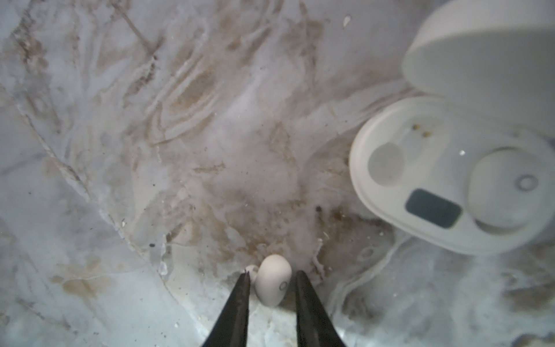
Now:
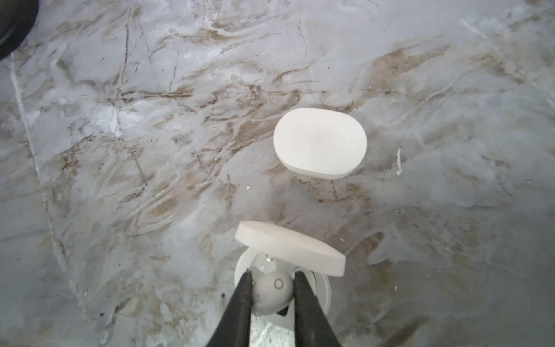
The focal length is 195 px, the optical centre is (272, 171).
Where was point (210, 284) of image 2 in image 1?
[294, 195]
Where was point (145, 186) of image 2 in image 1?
[154, 60]
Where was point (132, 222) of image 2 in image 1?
[153, 123]
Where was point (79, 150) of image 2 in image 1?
[34, 23]
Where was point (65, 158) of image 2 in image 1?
[20, 42]
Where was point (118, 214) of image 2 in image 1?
[128, 115]
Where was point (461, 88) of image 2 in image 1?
out of view
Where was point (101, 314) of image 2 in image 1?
[152, 245]
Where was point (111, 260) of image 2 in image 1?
[141, 180]
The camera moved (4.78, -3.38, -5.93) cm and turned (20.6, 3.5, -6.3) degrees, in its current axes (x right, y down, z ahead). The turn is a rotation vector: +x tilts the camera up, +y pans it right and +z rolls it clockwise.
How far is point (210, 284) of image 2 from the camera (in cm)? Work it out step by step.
Match in image 1: (294, 195)
Lens distortion: small, but non-square pixels can throw off triangulation
Estimated depth: about 14.2 cm
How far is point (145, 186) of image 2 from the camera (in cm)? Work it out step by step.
Match in image 1: (154, 60)
Lens distortion: small, but non-square pixels can throw off triangulation
Estimated depth: about 16.9 cm
